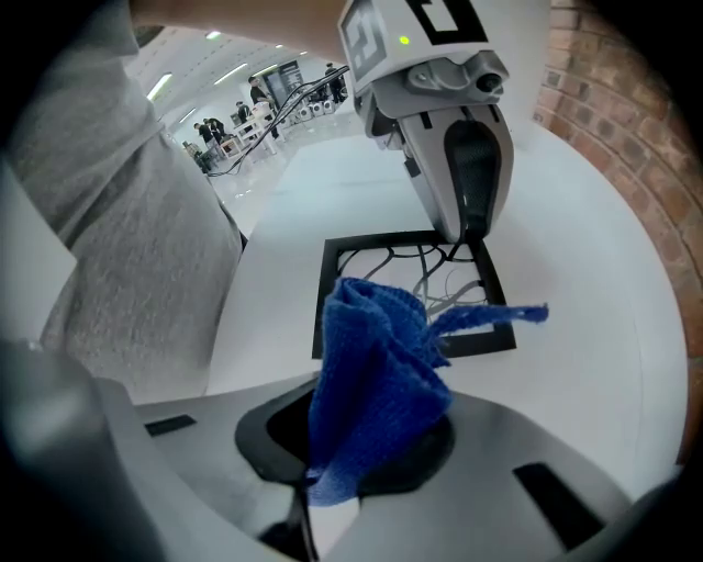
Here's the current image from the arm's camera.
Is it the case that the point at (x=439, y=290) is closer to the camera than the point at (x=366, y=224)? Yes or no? yes
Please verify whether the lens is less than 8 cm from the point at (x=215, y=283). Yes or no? no
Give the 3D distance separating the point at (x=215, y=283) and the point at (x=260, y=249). 7.4 cm
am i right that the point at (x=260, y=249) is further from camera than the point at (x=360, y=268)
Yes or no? yes
